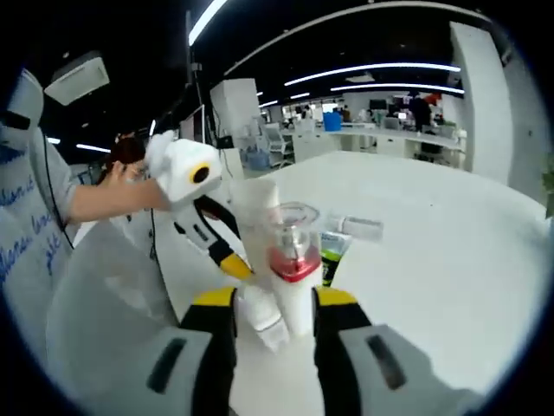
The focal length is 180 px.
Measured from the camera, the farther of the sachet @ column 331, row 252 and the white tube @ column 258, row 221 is the sachet.
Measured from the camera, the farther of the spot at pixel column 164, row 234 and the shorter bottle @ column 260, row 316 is the spot at pixel column 164, row 234.
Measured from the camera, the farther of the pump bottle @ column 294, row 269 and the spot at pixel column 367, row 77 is the spot at pixel column 367, row 77.
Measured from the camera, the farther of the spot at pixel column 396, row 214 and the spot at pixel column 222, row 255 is the spot at pixel column 396, row 214.
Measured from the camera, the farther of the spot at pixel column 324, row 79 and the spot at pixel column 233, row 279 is the spot at pixel column 324, row 79.
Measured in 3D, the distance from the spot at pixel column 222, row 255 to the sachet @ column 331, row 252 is 8 inches.
